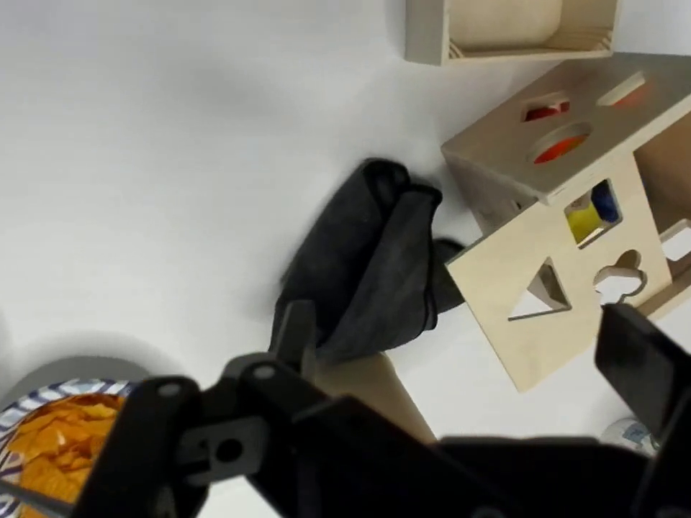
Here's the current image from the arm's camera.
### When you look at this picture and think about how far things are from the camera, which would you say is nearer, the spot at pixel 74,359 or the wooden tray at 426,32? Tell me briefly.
Going with the wooden tray at 426,32.

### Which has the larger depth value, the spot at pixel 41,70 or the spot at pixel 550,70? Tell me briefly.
The spot at pixel 550,70 is the farther one.

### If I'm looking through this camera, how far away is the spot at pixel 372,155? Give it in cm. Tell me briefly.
The spot at pixel 372,155 sits about 40.5cm away.

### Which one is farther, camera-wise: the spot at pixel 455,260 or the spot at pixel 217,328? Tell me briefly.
The farther one is the spot at pixel 217,328.

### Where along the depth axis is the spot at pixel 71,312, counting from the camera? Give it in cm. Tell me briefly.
Looks like 39.1cm.

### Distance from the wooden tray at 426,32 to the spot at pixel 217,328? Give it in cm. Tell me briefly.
About 26.9cm.

